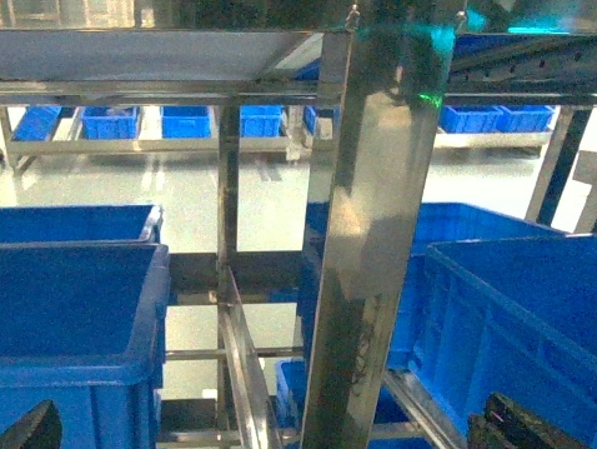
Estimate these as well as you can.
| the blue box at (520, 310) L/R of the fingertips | Right. |
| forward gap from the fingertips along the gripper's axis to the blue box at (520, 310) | 29 centimetres. |
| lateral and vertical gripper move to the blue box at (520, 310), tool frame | 24 centimetres right / 16 centimetres down. |
